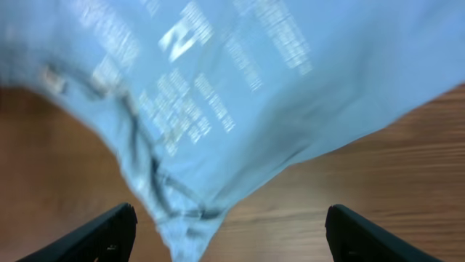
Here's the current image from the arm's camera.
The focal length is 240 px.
**Question:** The light blue T-shirt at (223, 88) closer than 13cm to the fingertips?
A: Yes
B: No
**Answer:** B

